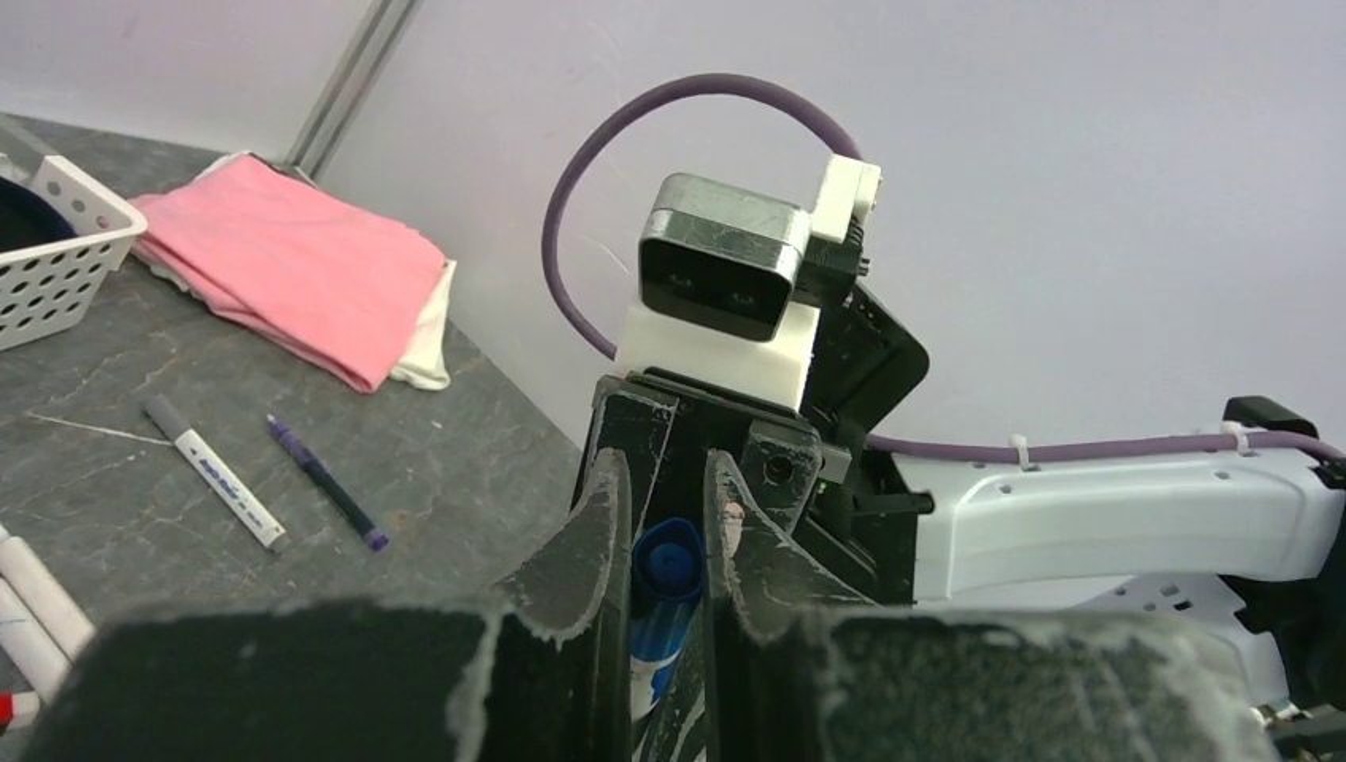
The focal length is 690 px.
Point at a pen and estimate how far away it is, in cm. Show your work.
Position in the image: (300, 453)
Edges: (267, 416), (381, 546)
Size in the image = √((381 - 267)² + (546 - 416)²) = 173 px
Physical size ≈ 11.9 cm
Depth = focal length · physical size / size in the image = 690 · 11.9 / 173 = 47.5 cm
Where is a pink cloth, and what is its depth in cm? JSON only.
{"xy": [305, 269], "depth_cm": 55.8}
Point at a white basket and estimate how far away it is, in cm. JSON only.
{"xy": [53, 273], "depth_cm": 35.5}
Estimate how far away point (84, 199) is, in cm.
38.6
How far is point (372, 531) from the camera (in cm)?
44.2
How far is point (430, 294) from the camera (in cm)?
66.6
